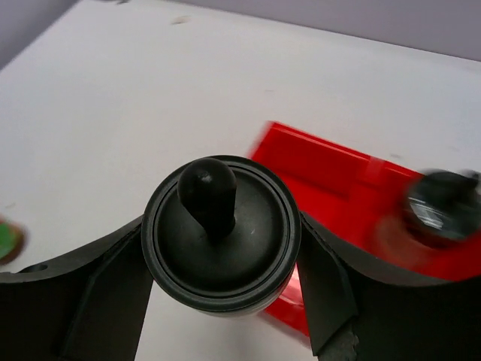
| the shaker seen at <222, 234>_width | 6.0 centimeters |
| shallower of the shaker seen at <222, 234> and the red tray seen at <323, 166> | the shaker |
